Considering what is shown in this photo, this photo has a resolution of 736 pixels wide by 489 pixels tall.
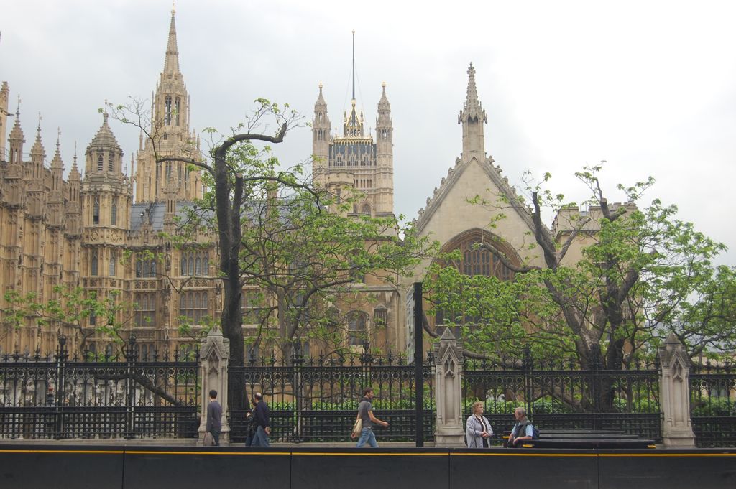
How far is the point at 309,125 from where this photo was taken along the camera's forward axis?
24109 mm

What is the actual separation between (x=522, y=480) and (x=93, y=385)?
10431 millimetres

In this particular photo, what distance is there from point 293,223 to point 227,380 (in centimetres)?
1017

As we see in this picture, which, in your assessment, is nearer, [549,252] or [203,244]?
[549,252]

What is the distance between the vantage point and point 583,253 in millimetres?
25281

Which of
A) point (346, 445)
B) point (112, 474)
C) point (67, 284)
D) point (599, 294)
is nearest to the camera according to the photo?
point (112, 474)

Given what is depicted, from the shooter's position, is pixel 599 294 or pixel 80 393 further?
pixel 599 294

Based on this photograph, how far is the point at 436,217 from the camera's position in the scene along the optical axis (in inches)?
1789

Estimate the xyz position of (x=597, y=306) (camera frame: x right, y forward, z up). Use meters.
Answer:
(7.73, 29.27, -2.11)

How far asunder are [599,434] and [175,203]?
5567 centimetres

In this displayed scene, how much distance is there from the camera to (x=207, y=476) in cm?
1201

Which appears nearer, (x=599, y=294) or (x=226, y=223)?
(x=226, y=223)

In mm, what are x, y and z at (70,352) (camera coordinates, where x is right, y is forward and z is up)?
(-19796, 57875, -7229)

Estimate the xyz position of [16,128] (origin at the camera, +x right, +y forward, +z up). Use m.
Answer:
(-21.68, 53.66, 7.19)

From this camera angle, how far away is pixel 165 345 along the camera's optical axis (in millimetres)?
61469

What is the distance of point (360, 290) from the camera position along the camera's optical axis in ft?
104

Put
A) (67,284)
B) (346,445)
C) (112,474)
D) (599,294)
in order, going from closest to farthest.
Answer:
(112,474) → (346,445) → (599,294) → (67,284)

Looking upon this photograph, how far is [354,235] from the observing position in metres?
29.4

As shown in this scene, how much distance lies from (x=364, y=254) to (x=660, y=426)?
36.5ft

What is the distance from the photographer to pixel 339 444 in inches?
700

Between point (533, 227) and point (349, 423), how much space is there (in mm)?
28965

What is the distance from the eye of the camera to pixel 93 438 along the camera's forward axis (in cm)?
1808

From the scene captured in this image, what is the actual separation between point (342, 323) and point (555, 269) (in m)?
9.25
